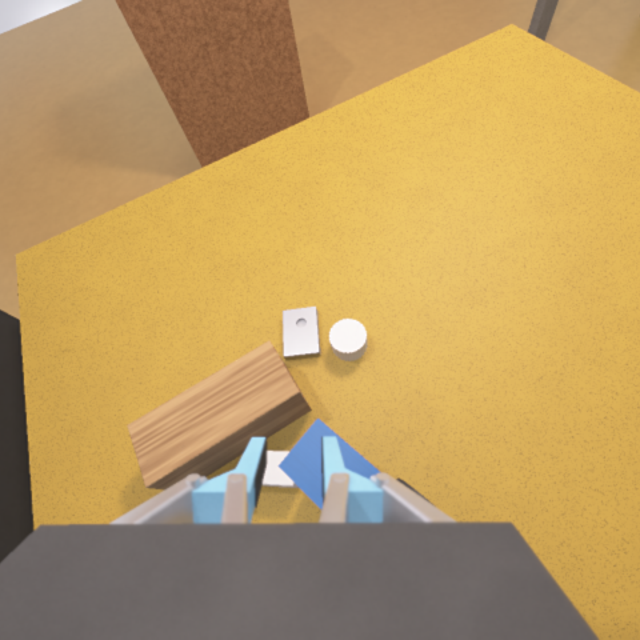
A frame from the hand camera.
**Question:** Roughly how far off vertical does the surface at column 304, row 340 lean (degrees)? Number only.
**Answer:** 90

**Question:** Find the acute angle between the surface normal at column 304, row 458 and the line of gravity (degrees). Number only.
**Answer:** 0

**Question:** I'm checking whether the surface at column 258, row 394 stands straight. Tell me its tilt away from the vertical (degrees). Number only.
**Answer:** 90

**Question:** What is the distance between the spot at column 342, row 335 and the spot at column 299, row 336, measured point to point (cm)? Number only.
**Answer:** 6

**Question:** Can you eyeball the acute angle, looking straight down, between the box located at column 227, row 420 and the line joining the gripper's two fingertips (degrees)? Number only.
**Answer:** 30

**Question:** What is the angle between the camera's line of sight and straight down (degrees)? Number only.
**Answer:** 29

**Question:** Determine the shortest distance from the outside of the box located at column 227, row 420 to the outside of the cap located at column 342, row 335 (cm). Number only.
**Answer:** 6

